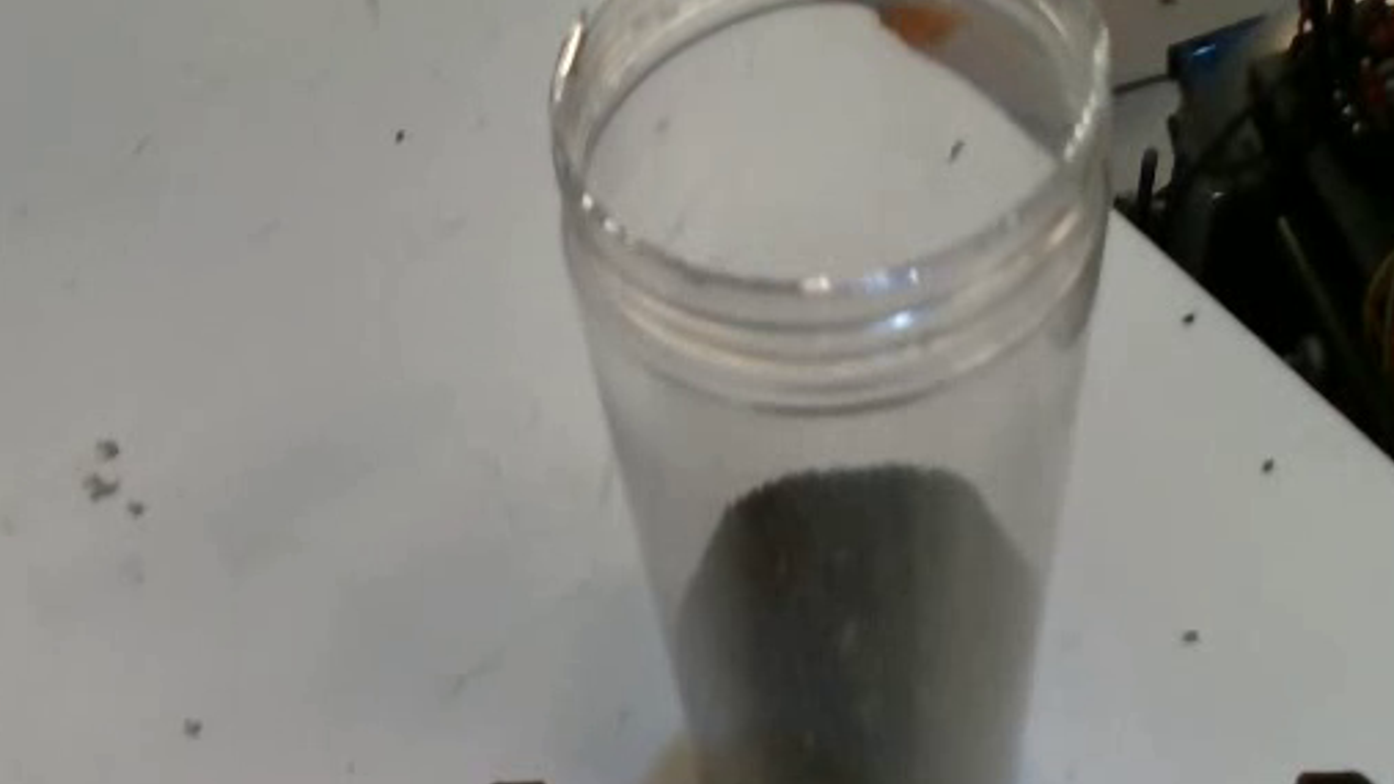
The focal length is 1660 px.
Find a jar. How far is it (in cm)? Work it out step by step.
Pixel: (828, 108)
Endpoints: (598, 385), (1076, 385)
Size in pixels = 1076 - 598 = 478 px
Actual size ≈ 6.0 cm
Depth = focal length * actual size / size in pixels = 1660 * 6.0 / 478 = 20.8 cm
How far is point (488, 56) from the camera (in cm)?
46.3
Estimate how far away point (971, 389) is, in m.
0.190
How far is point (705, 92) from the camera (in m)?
0.210
